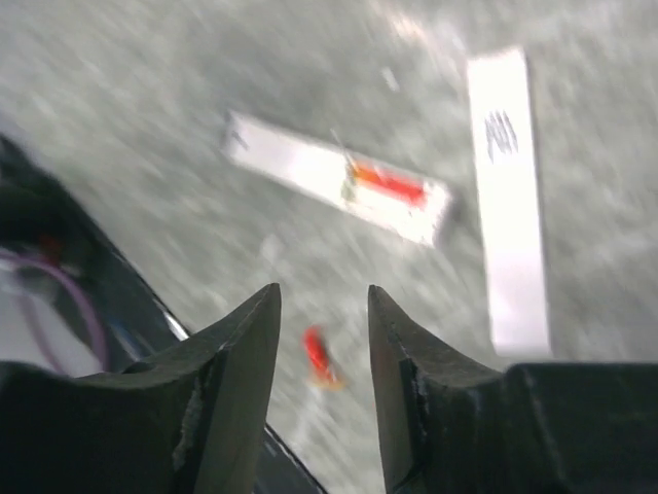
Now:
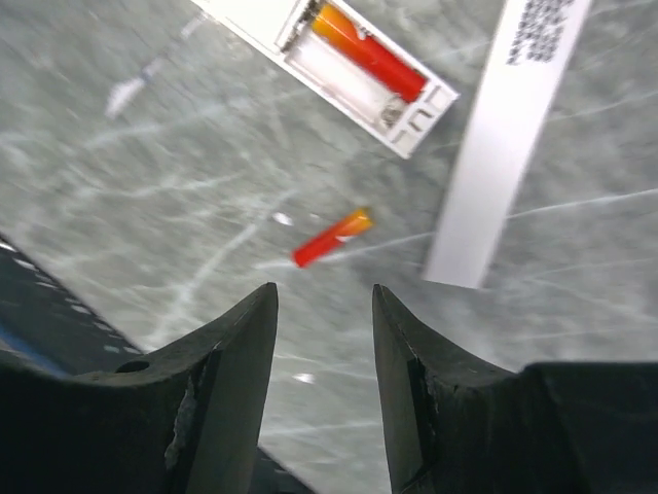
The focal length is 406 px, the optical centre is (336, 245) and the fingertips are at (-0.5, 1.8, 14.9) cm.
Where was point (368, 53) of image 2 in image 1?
[389, 181]
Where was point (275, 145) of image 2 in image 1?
[356, 260]
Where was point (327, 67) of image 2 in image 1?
[370, 200]
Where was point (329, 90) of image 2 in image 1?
[374, 212]
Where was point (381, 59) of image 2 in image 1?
[397, 182]
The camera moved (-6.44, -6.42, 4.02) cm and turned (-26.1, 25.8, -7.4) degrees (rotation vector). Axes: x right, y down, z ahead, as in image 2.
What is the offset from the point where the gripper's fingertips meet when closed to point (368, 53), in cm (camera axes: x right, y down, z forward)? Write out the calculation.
Same point in image 1: (389, 181)
Lens distortion: small
With the camera's turn undone = (389, 181) rotated by (26.1, -25.8, 7.4) degrees = (214, -55)
Disparity in x = 214 - 368 = -154 px
Pixels from centre = 214 - 336 = -122 px
Depth = (focal length × move right - pixels from centre × move ahead) / disparity = (406 × (-6.44) - (-122) × 4.02) / (-154) = (-2614.64 - (-490.44)) / (-154) = -2124.2 / (-154) = 13.8 cm
Right of the camera = (x - centre x) × depth / focal length = (368 - 336) × 13.8 / 406 = 1.1 cm
Down from the camera = (y - centre y) × depth / focal length = (53 - 245) × 13.8 / 406 = -6.5 cm
From the fingertips = (right, down, depth) - fingertips = (1.1, -6.5, 13.8) - (-0.5, 1.8, 14.9) = (1.6, -8.3, -1.1) cm
Would the fingertips close on that exact spot? no
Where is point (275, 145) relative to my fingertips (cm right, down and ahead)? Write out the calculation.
Same point in image 1: (356, 260)
Lens distortion: small
With the camera's turn undone = (356, 260) rotated by (26.1, -25.8, 7.4) degrees = (164, 43)
Disparity in x = 164 - 275 = -111 px
Pixels from centre = 164 - 336 = -172 px
Depth = (focal length × move right - pixels from centre × move ahead) / disparity = (406 × (-6.44) - (-172) × 4.02) / (-111) = (-2614.64 - (-691.44)) / (-111) = -1923.2 / (-111) = 17.3 cm
Right of the camera = (x - centre x) × depth / focal length = (275 - 336) × 17.3 / 406 = -2.6 cm
Down from the camera = (y - centre y) × depth / focal length = (145 - 245) × 17.3 / 406 = -4.3 cm
From the fingertips = (right, down, depth) - fingertips = (-2.6, -4.3, 17.3) - (-0.5, 1.8, 14.9) = (-2.1, -6.1, 2.4) cm
Would the fingertips close on that exact spot? no
